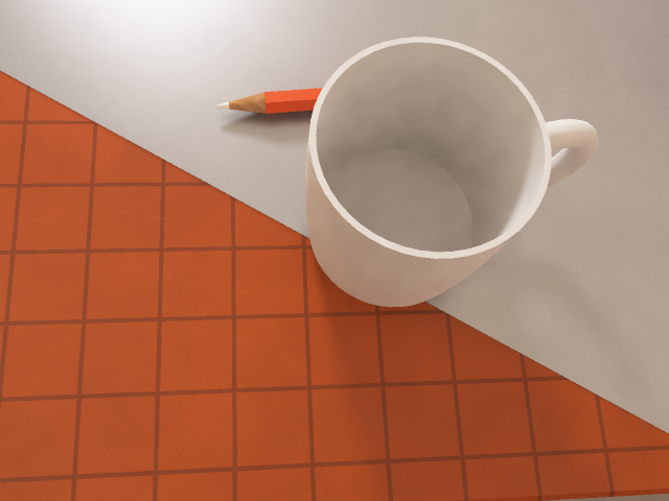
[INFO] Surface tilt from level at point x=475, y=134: 87 deg
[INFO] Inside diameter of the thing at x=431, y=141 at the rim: 7.5 centimeters
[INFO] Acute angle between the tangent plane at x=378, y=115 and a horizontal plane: 86 deg
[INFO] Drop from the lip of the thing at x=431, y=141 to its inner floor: 7.2 centimeters
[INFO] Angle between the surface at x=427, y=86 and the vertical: 2 deg
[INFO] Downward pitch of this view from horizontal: 71 deg
